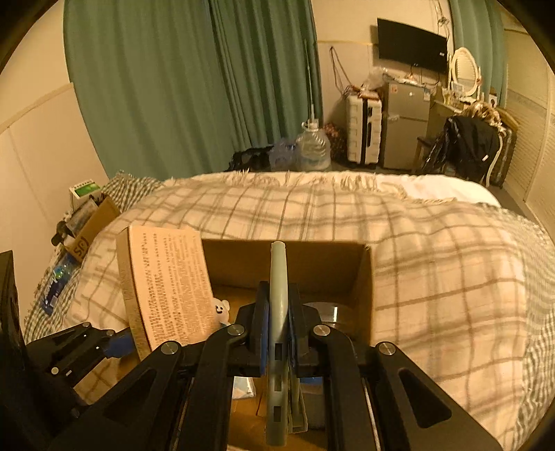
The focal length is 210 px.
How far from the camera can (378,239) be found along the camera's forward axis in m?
0.28

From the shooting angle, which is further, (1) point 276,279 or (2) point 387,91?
(2) point 387,91

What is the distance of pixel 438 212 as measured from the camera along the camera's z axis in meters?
0.29

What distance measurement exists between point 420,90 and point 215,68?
5.971 ft

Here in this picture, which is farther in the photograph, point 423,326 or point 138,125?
point 138,125

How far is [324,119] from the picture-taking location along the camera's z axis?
6.169 feet

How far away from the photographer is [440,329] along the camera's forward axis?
16.7 centimetres

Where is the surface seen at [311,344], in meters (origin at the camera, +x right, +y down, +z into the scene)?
(0.013, 0.044, 0.076)

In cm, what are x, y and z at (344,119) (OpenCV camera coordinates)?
(65.5, -111.1, 181.8)

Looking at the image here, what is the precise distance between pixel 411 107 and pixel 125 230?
1.94m

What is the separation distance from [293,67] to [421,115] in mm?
1234

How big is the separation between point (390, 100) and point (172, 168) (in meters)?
1.67

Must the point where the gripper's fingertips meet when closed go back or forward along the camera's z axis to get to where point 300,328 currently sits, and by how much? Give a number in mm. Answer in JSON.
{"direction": "back", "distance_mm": 47}

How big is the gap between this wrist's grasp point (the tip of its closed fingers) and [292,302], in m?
0.03

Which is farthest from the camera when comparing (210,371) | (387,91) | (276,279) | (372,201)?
(387,91)

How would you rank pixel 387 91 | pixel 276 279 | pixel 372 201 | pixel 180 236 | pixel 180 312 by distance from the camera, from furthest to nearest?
pixel 387 91, pixel 372 201, pixel 180 236, pixel 180 312, pixel 276 279

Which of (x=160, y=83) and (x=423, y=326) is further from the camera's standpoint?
(x=160, y=83)

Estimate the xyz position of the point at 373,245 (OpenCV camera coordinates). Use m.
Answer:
(0.135, 0.018, 0.279)

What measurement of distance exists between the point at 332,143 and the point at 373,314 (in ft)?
6.06

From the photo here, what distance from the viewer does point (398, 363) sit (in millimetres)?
56

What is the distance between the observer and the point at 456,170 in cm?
88.1

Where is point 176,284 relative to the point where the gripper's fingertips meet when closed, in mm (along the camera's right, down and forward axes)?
(-79, 3, 19)

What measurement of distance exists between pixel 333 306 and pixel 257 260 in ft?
0.31

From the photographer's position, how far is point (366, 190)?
20.13 inches

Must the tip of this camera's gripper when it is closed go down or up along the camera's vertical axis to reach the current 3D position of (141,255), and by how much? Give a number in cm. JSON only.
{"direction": "up", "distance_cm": 2.1}

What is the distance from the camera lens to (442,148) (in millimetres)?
876

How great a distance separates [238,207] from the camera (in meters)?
0.39
